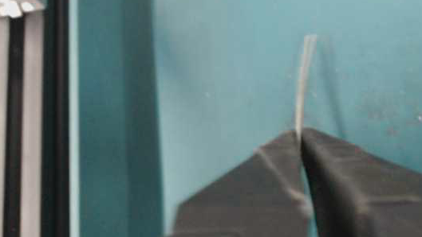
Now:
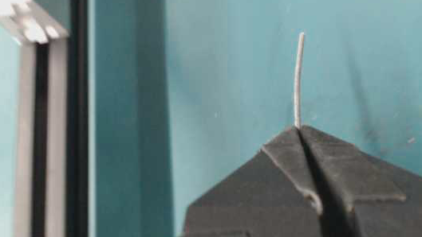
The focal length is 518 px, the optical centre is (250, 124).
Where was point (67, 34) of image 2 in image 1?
[44, 7]
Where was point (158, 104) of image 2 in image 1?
[145, 84]
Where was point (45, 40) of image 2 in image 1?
[19, 14]
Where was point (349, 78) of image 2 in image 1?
[351, 53]
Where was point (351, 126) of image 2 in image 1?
[354, 105]
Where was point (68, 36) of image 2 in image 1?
[44, 9]
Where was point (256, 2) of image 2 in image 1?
out of view
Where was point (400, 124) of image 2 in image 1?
[407, 102]
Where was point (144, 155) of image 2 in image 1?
[131, 139]
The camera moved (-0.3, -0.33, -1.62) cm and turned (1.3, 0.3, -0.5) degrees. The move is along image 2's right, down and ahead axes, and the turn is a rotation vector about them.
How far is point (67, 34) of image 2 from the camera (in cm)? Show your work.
In image 1: (44, 7)
Lens distortion: small
Without the rotation = (44, 7) rotated by (-1.3, -0.3, 0.5) degrees = (43, 17)
Disparity in x = 43 - 67 = -24 px
Pixels from centre = 43 - 250 = -207 px
Depth = (focal length * move right - pixels from centre * move ahead) / disparity = (518 * (-0.3) - (-207) * (-1.62)) / (-24) = (-155.4 - 335.34) / (-24) = -490.74 / (-24) = 20.4 cm
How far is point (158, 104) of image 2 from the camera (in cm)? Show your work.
In image 1: (145, 84)
Lens distortion: small
Without the rotation = (145, 84) rotated by (-1.3, -0.3, 0.5) degrees = (143, 95)
Disparity in x = 143 - 158 = -15 px
Pixels from centre = 143 - 250 = -107 px
Depth = (focal length * move right - pixels from centre * move ahead) / disparity = (518 * (-0.3) - (-107) * (-1.62)) / (-15) = (-155.4 - 173.34) / (-15) = -328.74 / (-15) = 21.9 cm
